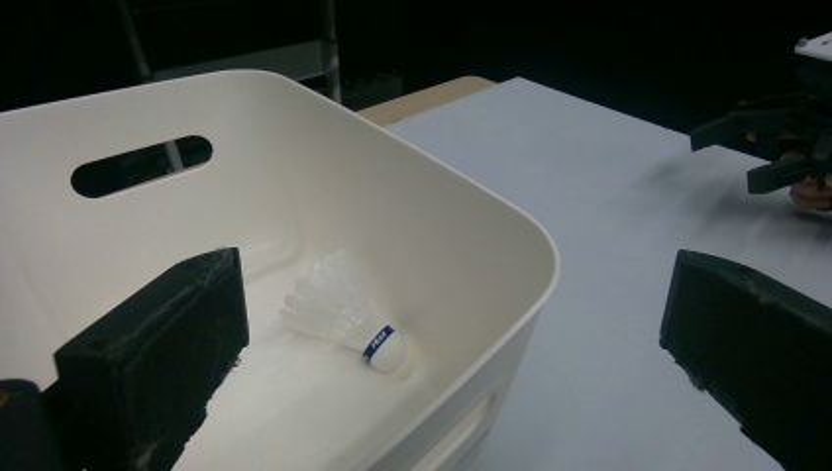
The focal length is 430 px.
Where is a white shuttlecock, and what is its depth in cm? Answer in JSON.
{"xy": [344, 318], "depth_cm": 28.1}
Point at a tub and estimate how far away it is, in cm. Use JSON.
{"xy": [471, 207], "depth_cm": 19.2}
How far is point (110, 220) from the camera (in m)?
0.272
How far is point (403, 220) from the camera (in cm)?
24.0
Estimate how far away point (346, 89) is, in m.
2.353
